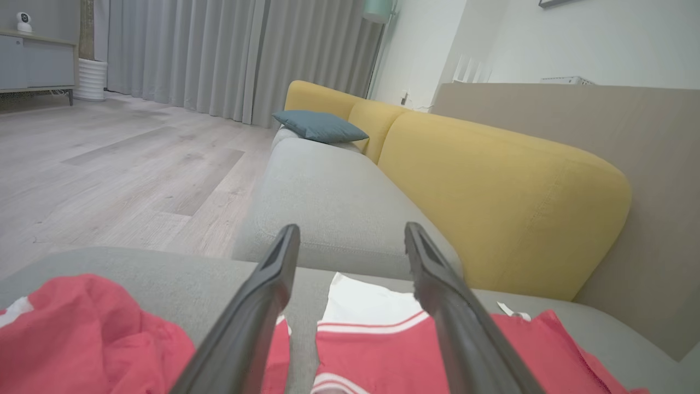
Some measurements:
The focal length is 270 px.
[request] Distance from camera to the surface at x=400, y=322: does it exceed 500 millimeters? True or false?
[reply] False
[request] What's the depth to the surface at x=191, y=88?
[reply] About 3165 millimeters
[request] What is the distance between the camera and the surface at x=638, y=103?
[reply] About 673 millimeters
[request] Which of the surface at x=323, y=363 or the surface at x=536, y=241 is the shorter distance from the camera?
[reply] The surface at x=323, y=363
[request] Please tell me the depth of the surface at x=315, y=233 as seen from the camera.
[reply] About 587 millimeters
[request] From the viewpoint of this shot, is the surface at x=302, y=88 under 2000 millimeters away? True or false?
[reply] False
